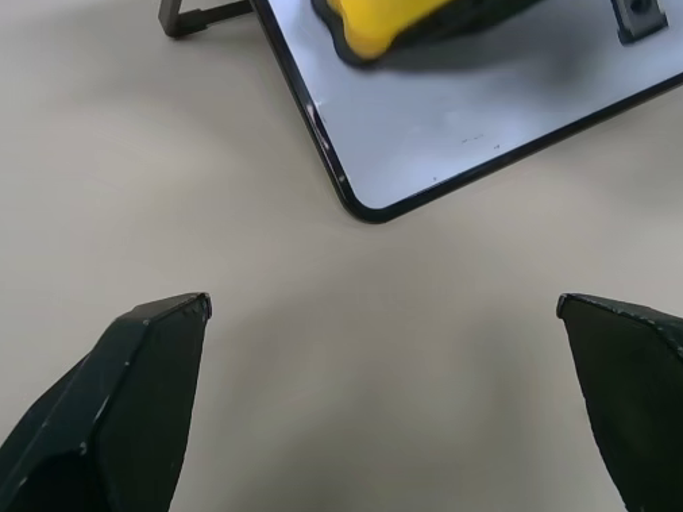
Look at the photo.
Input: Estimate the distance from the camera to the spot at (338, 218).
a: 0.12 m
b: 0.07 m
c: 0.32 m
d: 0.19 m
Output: d
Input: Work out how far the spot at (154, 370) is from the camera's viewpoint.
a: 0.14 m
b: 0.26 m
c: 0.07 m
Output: c
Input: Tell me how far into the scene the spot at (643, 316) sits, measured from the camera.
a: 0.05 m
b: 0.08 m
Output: b
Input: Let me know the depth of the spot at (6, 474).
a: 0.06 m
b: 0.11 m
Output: a
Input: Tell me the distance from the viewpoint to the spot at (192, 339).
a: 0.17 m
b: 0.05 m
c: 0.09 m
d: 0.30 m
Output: c
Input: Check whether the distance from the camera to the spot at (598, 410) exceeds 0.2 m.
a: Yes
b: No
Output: b
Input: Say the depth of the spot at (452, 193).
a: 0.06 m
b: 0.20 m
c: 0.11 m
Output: b
